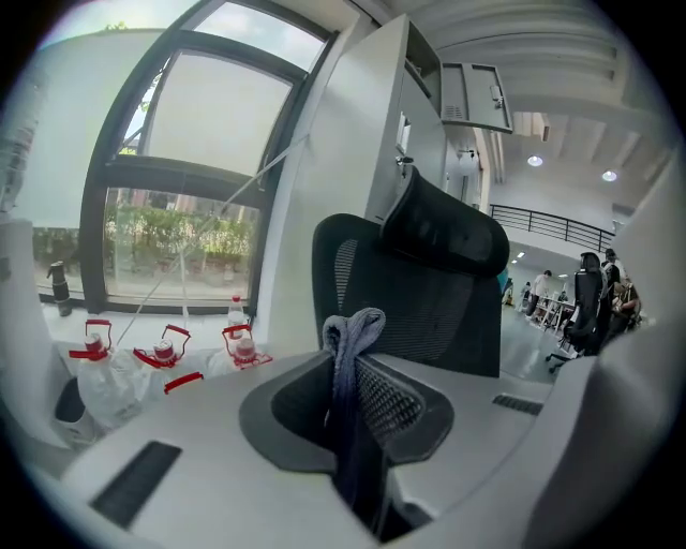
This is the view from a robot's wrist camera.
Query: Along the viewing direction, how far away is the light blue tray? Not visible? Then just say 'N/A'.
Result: N/A
Query: Where in the image do you see the grey cloth, and how far from the camera (in centimetres)? Not visible? Then just say 'N/A'.
Result: (x=345, y=354), 9.4 centimetres
